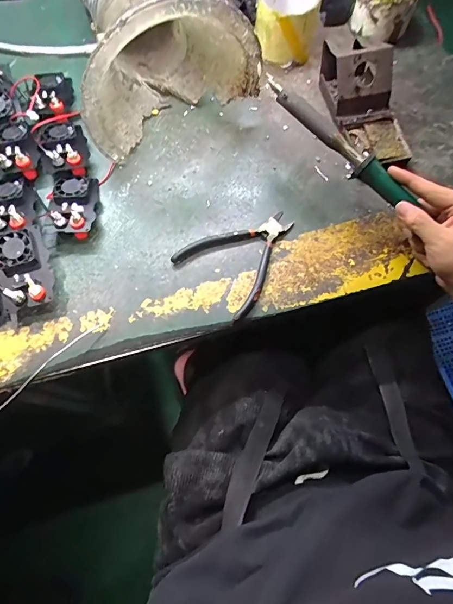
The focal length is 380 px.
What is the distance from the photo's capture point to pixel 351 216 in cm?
48.0

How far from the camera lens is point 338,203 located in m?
0.48

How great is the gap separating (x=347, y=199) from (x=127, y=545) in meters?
1.05

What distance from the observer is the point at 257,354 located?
500mm

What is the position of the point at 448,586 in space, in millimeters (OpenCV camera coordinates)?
(119, 152, 206)

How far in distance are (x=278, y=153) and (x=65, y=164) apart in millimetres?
272

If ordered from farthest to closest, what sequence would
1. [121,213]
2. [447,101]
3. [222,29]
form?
[447,101] > [121,213] > [222,29]

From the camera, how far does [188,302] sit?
43.9 centimetres

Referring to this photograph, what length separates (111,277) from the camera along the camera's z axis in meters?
0.45

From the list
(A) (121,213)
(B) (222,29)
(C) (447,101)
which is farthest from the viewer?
(C) (447,101)

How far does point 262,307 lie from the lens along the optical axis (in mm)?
436

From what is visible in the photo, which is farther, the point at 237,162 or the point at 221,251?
the point at 237,162

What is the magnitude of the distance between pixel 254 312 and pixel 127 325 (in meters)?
0.14

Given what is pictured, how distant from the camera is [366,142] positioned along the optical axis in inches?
19.61

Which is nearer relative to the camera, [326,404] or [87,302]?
[87,302]

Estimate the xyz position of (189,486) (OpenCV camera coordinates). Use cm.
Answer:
(-4.0, 19.9, 41.4)

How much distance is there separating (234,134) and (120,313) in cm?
28.6

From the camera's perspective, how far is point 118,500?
1066 mm

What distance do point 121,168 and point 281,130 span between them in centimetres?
22.0

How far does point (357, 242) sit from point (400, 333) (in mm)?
144

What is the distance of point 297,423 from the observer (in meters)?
0.46

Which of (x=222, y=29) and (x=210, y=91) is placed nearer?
(x=222, y=29)

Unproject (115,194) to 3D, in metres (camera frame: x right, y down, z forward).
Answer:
(-0.141, -0.136, 0.486)
